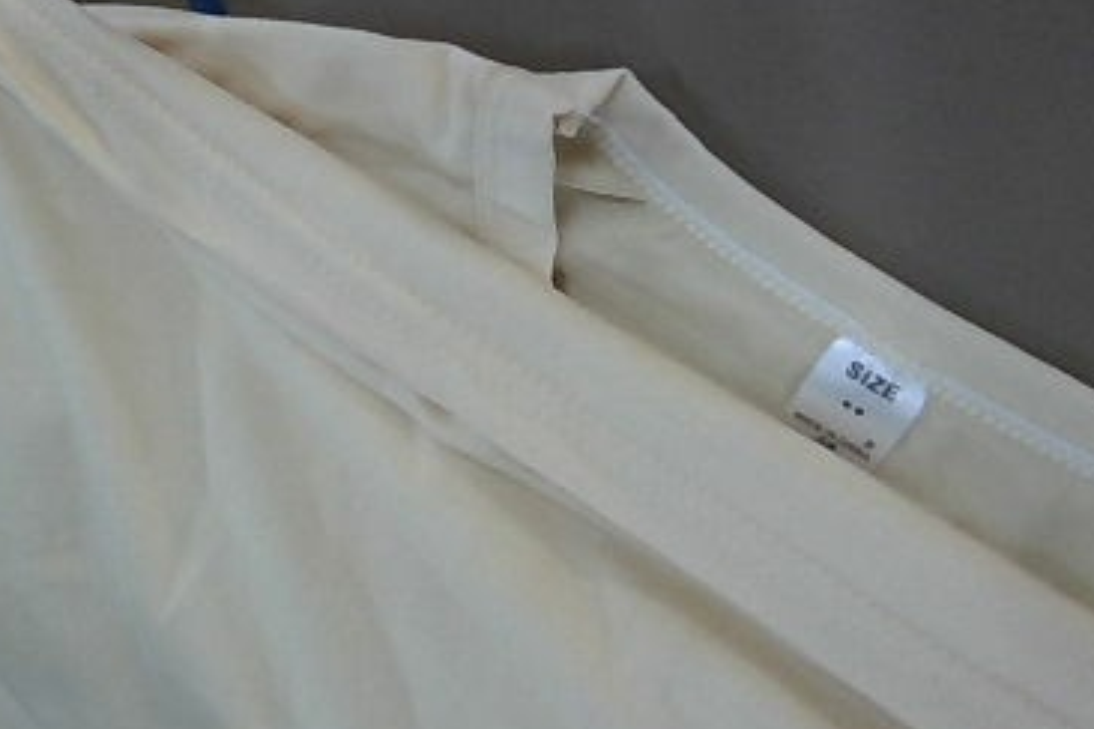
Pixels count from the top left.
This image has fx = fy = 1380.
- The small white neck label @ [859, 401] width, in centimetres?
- 2.1 centimetres
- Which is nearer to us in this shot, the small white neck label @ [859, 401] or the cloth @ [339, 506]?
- the small white neck label
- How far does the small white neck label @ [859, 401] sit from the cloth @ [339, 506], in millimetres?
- 120 millimetres
